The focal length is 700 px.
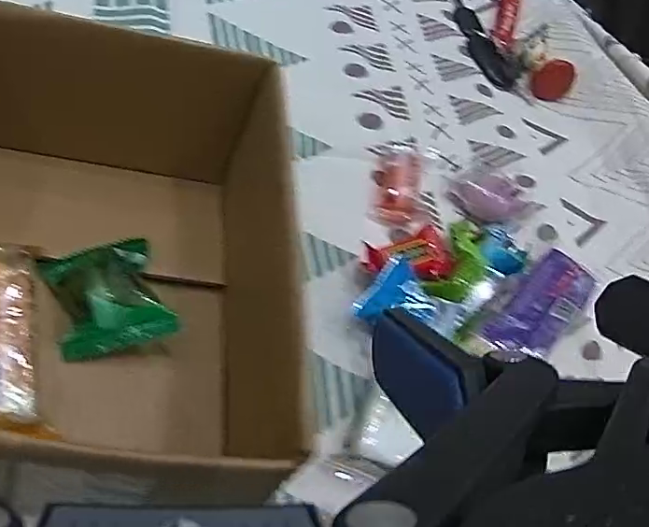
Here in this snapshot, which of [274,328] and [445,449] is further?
[274,328]

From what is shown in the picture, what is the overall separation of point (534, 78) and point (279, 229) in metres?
0.36

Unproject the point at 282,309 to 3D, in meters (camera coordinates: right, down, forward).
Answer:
(-0.015, 0.017, 0.256)

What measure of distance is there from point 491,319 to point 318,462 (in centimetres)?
12.8

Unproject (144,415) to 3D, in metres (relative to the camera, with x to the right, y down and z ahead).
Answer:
(-0.076, 0.067, 0.291)

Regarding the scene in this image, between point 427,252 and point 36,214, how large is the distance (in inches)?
8.53

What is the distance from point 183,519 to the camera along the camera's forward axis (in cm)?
6.4

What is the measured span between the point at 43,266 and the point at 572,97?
1.495 ft

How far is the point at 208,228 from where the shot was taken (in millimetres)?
359

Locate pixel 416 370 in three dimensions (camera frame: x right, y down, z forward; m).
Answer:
(0.017, 0.019, 0.123)

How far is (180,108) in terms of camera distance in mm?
332

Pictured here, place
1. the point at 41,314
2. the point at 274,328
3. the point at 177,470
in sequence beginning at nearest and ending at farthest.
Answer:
the point at 177,470
the point at 274,328
the point at 41,314

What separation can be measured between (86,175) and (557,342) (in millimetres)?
297

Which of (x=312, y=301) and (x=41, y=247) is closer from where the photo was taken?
(x=41, y=247)

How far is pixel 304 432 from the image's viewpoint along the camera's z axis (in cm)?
21.7

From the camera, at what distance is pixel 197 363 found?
31.5cm

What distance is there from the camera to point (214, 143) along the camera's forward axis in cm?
35.1

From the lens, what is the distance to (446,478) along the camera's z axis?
0.07m

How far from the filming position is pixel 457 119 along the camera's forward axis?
502mm

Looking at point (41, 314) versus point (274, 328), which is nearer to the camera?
point (274, 328)

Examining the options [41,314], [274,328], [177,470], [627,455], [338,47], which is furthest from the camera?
[338,47]

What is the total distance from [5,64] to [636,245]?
1.475 feet

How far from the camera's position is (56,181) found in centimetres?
33.8
